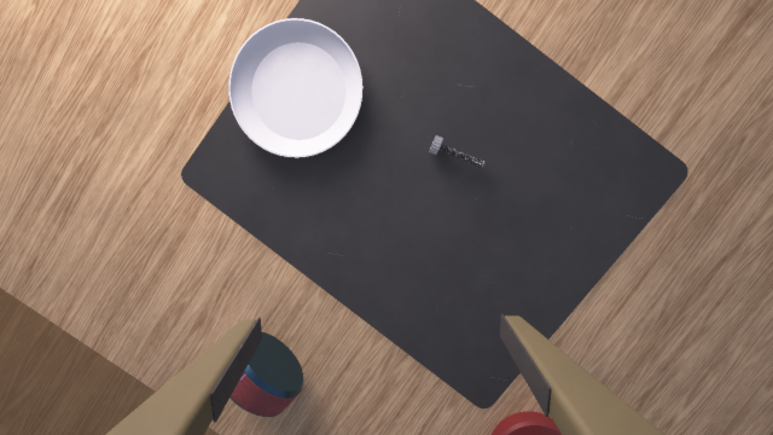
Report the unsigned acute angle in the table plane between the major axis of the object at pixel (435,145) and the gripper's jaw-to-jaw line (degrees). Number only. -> 23
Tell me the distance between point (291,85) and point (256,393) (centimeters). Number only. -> 30.5
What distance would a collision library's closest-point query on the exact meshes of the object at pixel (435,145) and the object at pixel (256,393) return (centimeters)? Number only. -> 26.2
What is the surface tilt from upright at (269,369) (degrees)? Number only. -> 0
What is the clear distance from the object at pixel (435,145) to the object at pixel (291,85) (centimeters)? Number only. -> 8.1
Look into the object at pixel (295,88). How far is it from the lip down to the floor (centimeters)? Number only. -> 1.3
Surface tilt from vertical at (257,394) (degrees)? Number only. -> 77
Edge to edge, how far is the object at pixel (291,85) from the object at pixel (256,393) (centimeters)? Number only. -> 18.6
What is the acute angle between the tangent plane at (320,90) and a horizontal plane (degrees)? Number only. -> 0
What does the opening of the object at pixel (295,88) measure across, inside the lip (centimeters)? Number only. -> 13.5
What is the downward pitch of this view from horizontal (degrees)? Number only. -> 84
